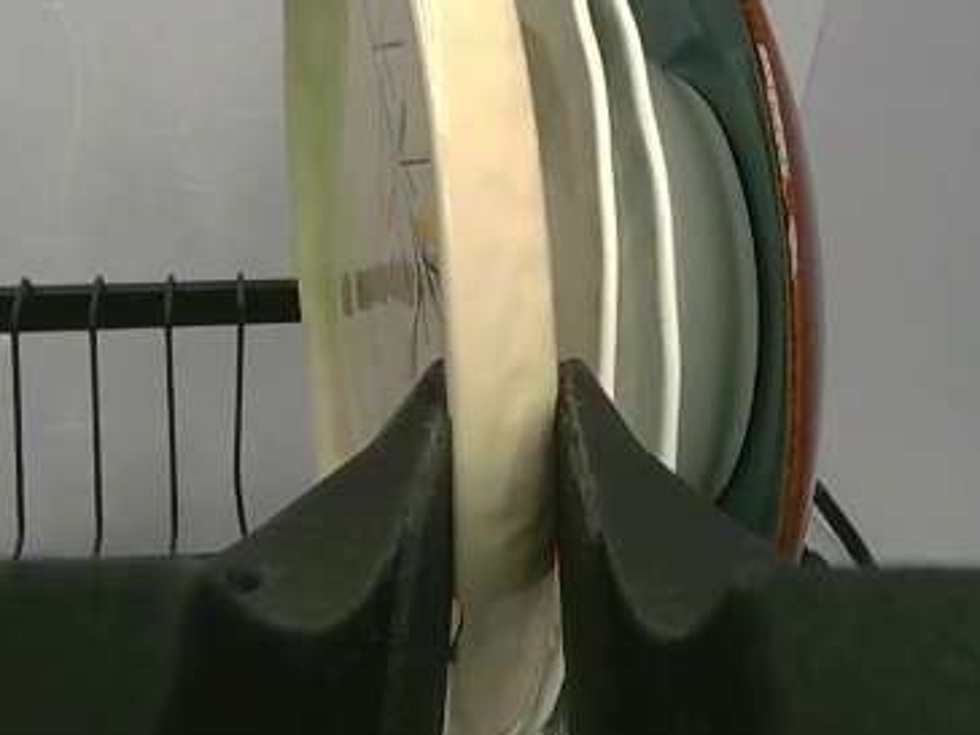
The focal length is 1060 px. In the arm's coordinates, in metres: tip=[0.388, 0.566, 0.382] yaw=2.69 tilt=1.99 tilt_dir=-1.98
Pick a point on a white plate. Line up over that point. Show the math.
White plate: pixel (370, 265)
Spot straight below the gripper: (508, 384)
Error right in the picture: about -0.029 m
Error up in the picture: about 0.084 m
Picture right, in the arm's axes = (cos(yaw), sin(yaw)) = (cos(2.69), sin(2.69)) = (-0.900, 0.436)
Picture up, in the arm's axes = (-sin(yaw), cos(yaw)) = (-0.436, -0.900)
Move = error right * picture right + error up * picture up = -0.029 * (-0.900, 0.436) + 0.084 * (-0.436, -0.900) = (-0.011, -0.088) m
Goal = tip + move = (0.388, 0.566) + (-0.011, -0.088) = (0.377, 0.478) m
Length of the move = sqrt((-0.011)^2 + (-0.088)^2) = 0.089 m
Lined up before the move (within 0.02 m)? 0.089 >= 0.02, so no
